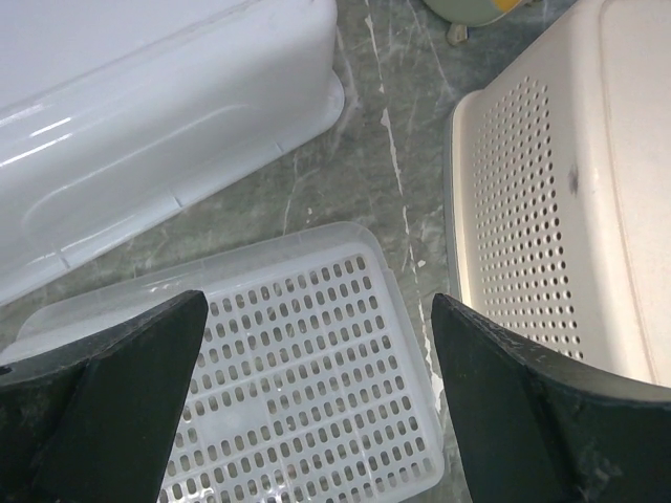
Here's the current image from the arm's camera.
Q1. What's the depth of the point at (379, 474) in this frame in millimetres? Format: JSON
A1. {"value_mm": 293}

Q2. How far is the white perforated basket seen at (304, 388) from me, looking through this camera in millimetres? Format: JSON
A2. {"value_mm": 297}

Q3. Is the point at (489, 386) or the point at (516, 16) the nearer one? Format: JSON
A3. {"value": "point at (489, 386)"}

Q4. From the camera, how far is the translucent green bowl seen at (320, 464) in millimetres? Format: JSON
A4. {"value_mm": null}

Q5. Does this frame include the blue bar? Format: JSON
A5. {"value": false}

